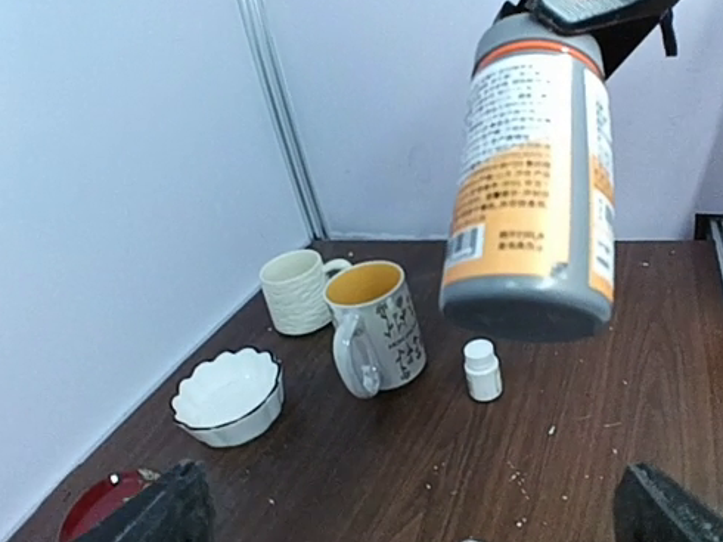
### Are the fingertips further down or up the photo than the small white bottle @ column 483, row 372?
Down

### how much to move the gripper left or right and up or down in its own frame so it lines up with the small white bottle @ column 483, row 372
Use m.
Right: 0.066m, then down: 0.221m

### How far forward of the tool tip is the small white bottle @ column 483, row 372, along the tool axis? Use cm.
Approximately 30.9cm

